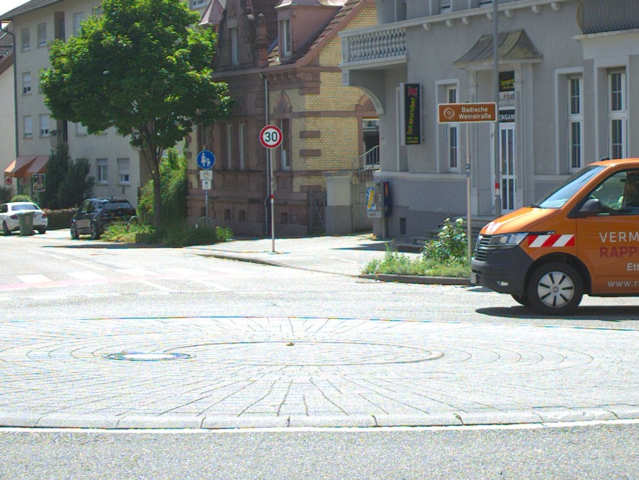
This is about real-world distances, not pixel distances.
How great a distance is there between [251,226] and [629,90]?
83.9 feet

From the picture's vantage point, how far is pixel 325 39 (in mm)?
53910

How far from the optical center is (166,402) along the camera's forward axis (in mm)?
10638

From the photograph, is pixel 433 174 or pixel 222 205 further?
pixel 222 205

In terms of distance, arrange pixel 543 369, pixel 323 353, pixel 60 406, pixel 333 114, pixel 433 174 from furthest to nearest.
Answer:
pixel 333 114 → pixel 433 174 → pixel 323 353 → pixel 543 369 → pixel 60 406

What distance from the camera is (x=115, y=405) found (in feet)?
33.8

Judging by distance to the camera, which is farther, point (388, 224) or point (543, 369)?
point (388, 224)

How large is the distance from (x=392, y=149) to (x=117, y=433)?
38087 millimetres

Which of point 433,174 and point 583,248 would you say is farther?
point 433,174

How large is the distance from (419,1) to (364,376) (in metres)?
34.6

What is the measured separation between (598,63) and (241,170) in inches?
960

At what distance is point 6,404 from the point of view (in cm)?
1041

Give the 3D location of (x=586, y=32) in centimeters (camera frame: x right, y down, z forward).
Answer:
(582, -450, 3580)

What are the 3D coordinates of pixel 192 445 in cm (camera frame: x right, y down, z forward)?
(-68, 110, 890)

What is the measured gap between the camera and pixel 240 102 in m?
56.1

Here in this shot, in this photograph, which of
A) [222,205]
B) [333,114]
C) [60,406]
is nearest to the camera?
[60,406]

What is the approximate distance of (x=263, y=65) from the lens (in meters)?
56.5

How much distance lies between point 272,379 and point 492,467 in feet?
13.0

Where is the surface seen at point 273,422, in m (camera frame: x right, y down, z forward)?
(-0.26, 1.03, 9.33)

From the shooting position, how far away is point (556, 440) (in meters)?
8.98

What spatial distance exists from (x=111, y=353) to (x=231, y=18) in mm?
47795

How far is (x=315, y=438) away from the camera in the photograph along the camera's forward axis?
910cm

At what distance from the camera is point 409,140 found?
152 ft
